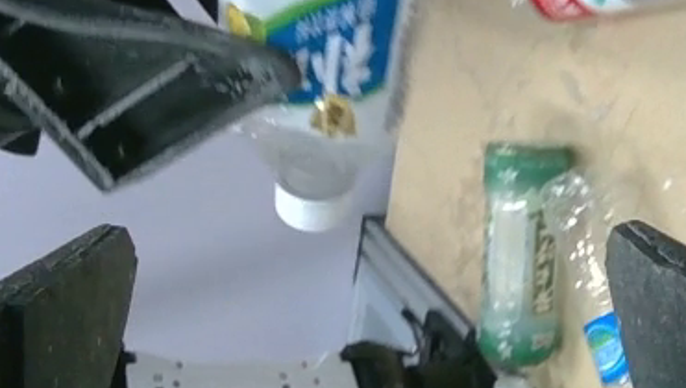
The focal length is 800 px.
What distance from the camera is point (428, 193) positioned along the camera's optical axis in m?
0.866

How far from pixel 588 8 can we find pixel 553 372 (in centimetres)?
30.5

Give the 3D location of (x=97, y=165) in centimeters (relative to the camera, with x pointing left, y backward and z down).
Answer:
(8.1, -26.7, -1.0)

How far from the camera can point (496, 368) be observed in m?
0.664

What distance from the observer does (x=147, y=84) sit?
0.842 ft

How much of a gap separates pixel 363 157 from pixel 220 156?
65.5cm

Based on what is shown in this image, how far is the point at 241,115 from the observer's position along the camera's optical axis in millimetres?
254

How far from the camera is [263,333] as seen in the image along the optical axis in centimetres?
102.8

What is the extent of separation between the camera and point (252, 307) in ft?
3.301

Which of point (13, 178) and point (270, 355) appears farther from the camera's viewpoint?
point (270, 355)

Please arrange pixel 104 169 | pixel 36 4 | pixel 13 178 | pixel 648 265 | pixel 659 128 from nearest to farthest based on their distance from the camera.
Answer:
pixel 648 265
pixel 36 4
pixel 104 169
pixel 659 128
pixel 13 178

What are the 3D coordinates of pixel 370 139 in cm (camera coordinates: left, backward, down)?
(-0.9, -26.3, -1.8)

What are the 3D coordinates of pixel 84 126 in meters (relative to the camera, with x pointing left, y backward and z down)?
(0.084, -0.263, -0.022)

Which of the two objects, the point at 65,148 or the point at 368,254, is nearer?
the point at 65,148

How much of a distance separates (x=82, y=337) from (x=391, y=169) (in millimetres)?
843

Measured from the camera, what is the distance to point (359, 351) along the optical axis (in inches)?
28.03

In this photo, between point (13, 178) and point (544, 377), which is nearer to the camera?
point (544, 377)

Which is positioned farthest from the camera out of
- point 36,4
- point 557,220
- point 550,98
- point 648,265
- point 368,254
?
point 368,254

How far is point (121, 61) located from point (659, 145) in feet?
1.338

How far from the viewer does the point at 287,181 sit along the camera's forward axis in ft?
0.921

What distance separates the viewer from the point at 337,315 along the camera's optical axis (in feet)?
3.485

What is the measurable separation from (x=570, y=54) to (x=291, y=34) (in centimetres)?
44.7

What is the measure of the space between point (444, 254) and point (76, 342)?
727 millimetres
